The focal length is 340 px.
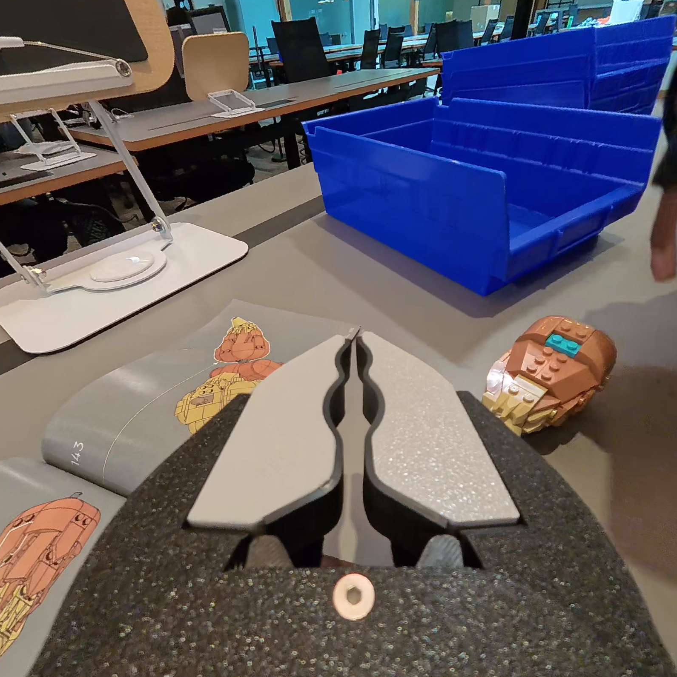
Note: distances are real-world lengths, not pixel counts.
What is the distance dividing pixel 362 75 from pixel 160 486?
135.01 inches

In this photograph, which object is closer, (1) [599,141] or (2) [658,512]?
(2) [658,512]

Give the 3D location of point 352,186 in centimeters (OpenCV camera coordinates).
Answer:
(1.8, -16.3, 38.8)

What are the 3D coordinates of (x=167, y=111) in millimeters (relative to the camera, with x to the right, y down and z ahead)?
(-874, -1158, 1925)

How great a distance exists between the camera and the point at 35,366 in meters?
0.28

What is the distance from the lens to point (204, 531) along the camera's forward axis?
2.44 inches

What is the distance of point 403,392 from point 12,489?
199 mm

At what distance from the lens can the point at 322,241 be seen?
1.357 ft

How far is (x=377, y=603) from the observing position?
0.05 m

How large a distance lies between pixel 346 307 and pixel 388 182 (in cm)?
12.7

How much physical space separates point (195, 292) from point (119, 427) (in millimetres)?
183

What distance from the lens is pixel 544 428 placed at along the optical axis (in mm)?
191

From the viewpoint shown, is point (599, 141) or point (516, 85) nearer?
point (599, 141)

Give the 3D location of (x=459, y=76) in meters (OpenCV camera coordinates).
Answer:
(0.220, -0.464, 0.639)

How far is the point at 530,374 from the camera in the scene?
0.566 ft

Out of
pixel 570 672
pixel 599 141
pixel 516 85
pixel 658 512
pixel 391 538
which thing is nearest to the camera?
pixel 570 672

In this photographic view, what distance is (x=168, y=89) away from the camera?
81.34 inches

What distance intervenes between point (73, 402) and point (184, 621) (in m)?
0.21

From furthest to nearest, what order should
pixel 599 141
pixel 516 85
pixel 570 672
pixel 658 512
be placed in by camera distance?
pixel 516 85 > pixel 599 141 > pixel 658 512 > pixel 570 672

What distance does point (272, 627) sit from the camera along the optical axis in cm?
4.4

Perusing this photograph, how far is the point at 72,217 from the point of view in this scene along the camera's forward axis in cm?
189.2

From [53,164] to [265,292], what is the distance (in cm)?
157.8
